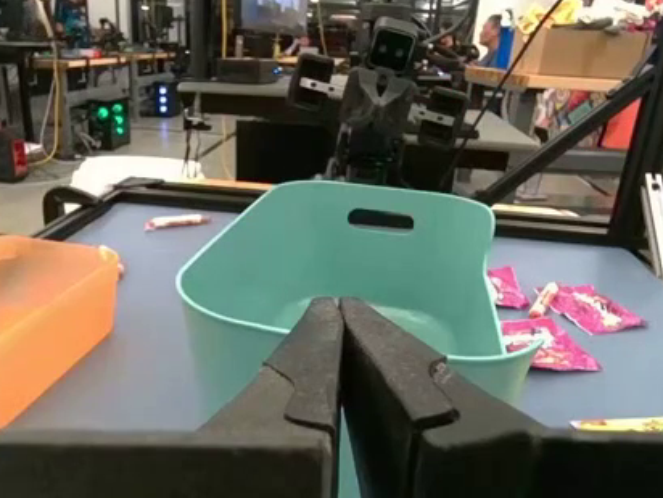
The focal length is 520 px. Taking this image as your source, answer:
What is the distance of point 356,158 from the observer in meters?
0.734

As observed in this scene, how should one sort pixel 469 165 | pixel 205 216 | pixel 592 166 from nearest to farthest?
pixel 205 216
pixel 469 165
pixel 592 166

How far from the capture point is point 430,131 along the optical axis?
593 mm

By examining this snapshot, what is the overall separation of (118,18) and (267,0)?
400.6cm

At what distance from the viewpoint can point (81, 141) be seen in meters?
4.185

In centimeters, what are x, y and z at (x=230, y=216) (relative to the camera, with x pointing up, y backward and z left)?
(4.7, -74.6, 14.7)

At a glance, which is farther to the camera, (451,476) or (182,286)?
(182,286)

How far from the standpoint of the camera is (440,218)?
46.8 centimetres

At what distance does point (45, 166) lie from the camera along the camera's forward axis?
390.1 centimetres

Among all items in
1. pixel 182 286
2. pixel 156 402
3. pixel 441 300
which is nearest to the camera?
pixel 182 286

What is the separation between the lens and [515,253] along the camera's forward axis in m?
0.693

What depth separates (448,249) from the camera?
466 millimetres

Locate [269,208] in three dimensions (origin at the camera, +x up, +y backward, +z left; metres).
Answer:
(0.033, -0.426, 0.052)

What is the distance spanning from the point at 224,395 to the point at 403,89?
39.2 cm

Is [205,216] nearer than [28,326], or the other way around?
[28,326]

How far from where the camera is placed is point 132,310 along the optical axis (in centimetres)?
47.1

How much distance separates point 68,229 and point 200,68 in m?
0.689

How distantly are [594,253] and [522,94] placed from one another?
6.405 ft

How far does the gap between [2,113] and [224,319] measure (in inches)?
175.12

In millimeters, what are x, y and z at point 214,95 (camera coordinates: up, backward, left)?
(349, -1164, 267)

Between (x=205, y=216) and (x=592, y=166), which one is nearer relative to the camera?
(x=205, y=216)

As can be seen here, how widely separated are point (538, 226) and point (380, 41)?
36.3cm

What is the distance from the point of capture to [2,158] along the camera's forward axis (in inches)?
139.06
